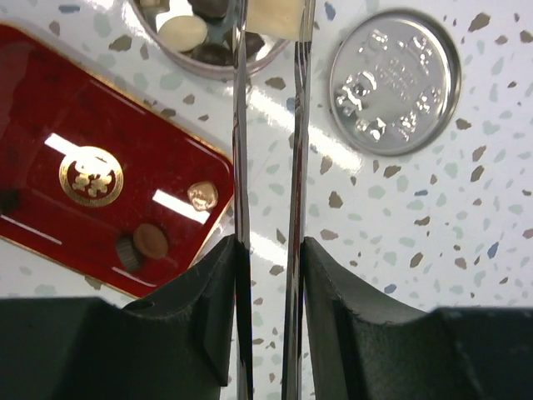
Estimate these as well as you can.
Lateral shift needed to align the end effector with the round metal tin at (395,79)? Reply in plain English.
Just about 0.123 m to the right.
Still short of the red tray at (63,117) after the jaws advance 0.09 m straight ahead? (Y/N)
Y
From the wrist camera view, is the red tray on the gripper's left side? (Y/N)
Y
Is the round metal tin at (395,79) still farther away than 0.1 m along the line the tool tip is pointing? (Y/N)
Y
